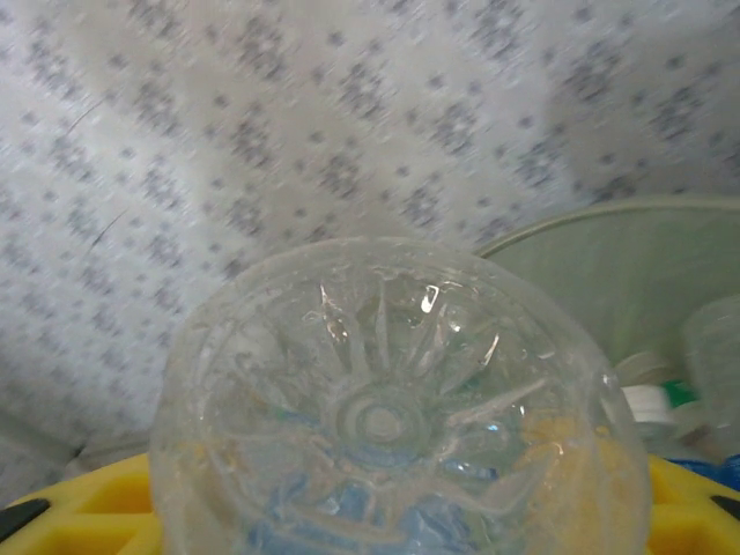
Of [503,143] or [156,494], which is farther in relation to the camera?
[503,143]

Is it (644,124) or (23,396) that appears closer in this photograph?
(644,124)

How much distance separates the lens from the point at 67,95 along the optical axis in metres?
0.397

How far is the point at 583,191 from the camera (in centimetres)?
43.2

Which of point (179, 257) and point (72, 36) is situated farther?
point (179, 257)

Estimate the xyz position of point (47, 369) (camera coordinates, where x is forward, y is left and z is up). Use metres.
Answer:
(0.701, 0.508, -0.143)

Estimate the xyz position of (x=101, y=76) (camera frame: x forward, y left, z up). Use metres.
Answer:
(0.385, 0.233, 0.173)

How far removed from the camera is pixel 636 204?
0.257 m

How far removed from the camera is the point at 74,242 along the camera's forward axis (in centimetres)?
51.6

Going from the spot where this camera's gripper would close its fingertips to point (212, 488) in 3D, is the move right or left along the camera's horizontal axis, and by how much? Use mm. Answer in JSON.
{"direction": "left", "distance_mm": 25}

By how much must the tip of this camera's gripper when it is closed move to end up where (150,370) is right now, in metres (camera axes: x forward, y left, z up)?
(0.591, 0.337, -0.106)

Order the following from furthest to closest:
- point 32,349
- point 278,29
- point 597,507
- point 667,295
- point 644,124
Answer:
point 32,349 → point 644,124 → point 278,29 → point 667,295 → point 597,507

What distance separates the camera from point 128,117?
407mm

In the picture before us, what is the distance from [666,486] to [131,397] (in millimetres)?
823

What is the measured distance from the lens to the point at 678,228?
0.249m

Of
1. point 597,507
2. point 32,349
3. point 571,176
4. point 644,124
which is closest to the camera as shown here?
point 597,507

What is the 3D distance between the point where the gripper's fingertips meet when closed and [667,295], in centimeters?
26.2

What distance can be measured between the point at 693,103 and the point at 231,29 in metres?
0.380

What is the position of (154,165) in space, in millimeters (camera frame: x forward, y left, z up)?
(441, 213, 110)

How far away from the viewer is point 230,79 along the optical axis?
379 mm

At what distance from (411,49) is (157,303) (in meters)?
0.436

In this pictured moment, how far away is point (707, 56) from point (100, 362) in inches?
31.71

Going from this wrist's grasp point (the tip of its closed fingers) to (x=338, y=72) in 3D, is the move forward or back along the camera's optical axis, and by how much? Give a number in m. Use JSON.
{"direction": "forward", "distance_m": 0.277}

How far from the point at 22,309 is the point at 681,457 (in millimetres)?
733

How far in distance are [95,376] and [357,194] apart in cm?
54.8

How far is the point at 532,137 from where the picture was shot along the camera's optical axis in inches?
15.69

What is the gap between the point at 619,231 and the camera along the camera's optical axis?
26.9 cm
